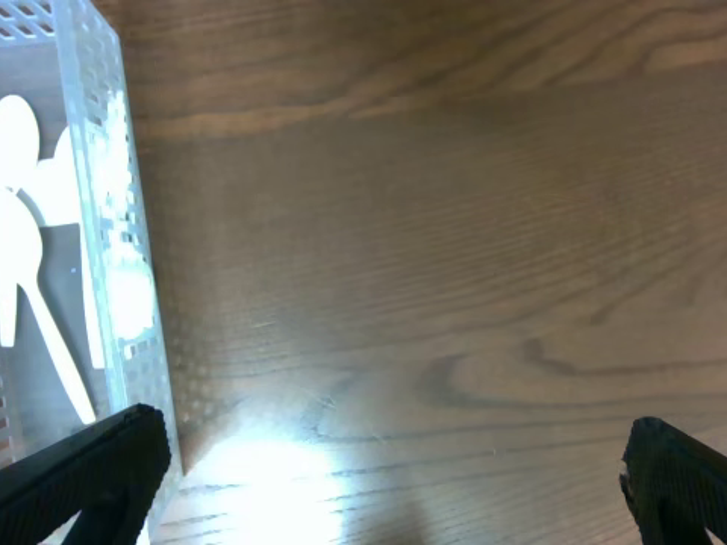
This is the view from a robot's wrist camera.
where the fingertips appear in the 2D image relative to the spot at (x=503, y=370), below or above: below
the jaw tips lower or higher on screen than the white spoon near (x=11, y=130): lower
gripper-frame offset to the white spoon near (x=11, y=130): 258 millimeters to the left, 21 millimeters up, 262 millimeters forward
